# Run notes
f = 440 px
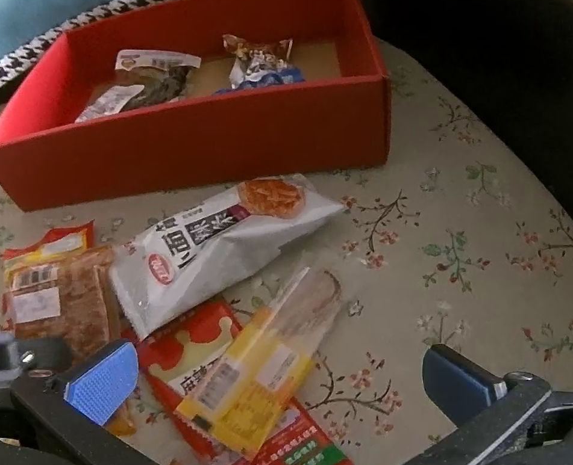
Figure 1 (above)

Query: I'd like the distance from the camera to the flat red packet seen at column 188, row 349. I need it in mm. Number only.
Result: 227
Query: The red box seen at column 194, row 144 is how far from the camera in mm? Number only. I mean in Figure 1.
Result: 274
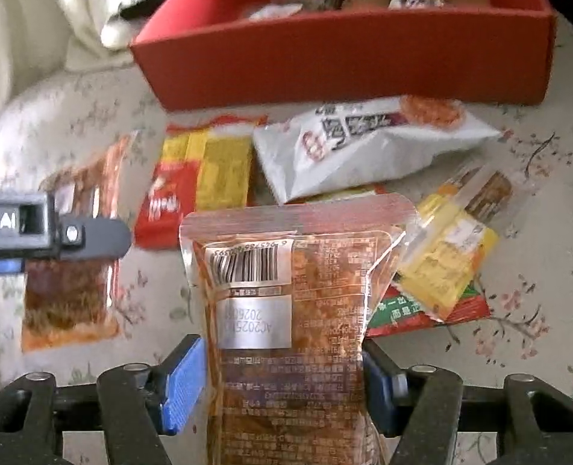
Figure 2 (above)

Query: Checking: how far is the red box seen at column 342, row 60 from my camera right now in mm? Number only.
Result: 271
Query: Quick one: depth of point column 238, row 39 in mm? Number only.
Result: 274
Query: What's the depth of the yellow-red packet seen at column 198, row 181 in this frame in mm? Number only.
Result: 274
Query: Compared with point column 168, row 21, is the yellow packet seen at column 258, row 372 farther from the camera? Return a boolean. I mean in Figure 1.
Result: false
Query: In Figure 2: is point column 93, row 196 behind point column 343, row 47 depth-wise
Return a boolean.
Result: false
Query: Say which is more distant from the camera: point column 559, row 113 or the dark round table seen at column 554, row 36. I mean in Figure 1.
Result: point column 559, row 113
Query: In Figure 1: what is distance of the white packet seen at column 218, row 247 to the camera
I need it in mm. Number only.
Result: 237
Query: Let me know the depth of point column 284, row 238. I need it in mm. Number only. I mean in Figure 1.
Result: 250
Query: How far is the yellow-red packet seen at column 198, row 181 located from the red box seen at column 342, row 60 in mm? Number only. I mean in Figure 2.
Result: 119
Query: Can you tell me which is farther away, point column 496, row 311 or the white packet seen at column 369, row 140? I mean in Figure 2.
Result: white packet seen at column 369, row 140
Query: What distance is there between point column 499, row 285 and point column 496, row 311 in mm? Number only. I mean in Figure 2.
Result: 14
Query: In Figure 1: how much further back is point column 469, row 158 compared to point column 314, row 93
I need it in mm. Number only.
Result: 46
